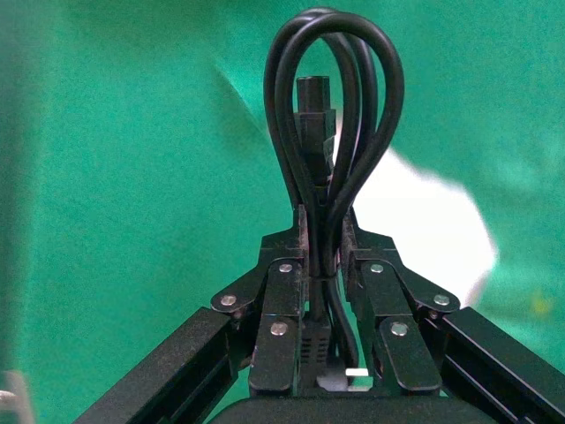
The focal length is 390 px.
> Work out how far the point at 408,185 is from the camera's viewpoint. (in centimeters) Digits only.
27.1
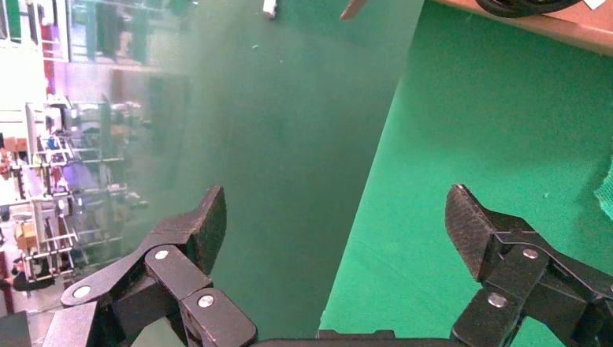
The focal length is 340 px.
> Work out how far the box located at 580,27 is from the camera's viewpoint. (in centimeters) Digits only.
18.7
